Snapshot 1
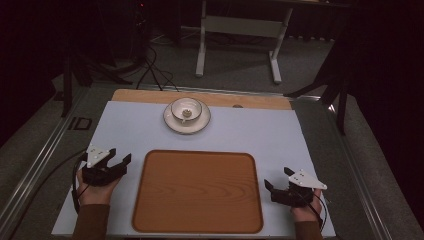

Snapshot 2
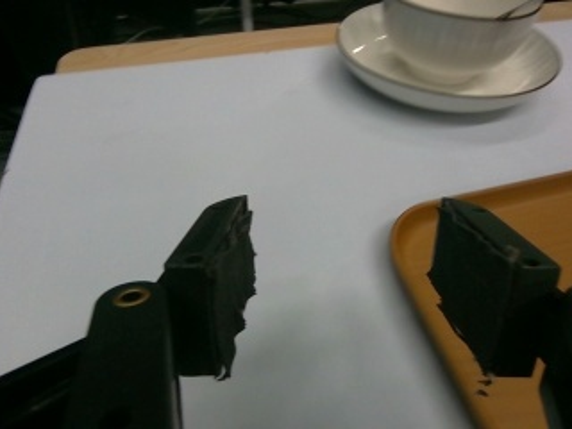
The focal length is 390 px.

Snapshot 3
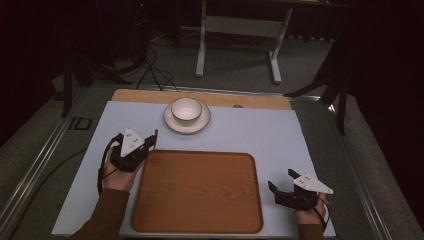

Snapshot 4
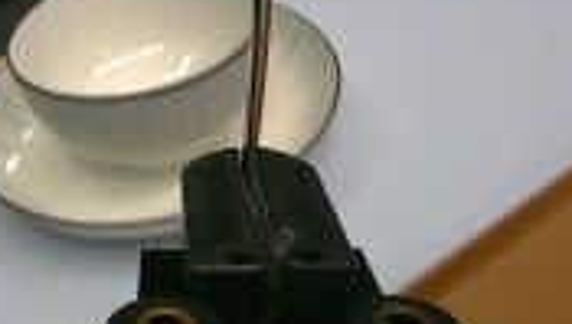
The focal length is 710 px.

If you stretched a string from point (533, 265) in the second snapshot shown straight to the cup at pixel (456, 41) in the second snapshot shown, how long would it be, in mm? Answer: The distance is about 240 millimeters.
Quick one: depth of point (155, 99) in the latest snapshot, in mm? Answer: Estimated at 270 millimeters.
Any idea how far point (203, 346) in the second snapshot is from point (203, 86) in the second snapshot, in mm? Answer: roughly 294 millimeters
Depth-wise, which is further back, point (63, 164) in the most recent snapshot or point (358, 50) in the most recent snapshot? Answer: Point (358, 50) in the most recent snapshot sits farther back.
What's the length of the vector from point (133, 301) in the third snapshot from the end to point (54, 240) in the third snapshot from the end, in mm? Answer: Roughly 183 millimeters in a straight line.
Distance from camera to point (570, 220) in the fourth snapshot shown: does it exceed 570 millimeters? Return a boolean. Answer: False
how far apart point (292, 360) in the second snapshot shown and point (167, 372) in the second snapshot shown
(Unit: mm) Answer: Close to 128 millimeters.
